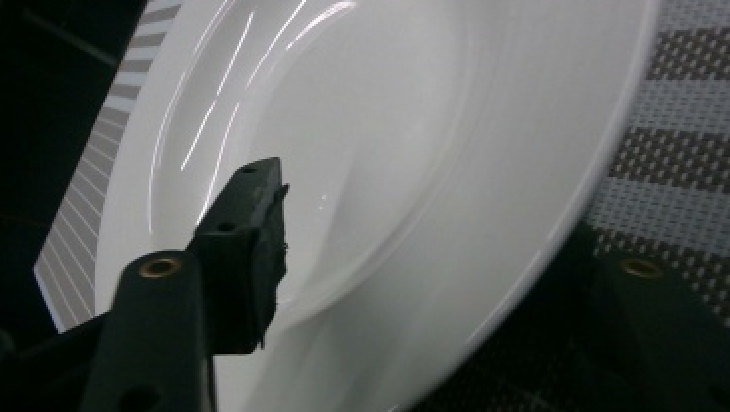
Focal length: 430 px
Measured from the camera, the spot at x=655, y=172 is 85 mm away.
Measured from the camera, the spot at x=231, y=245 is 77 mm away.
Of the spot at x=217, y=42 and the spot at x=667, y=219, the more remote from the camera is the spot at x=217, y=42.
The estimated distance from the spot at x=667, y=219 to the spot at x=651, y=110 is 23 mm.
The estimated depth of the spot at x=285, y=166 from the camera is 161 mm.
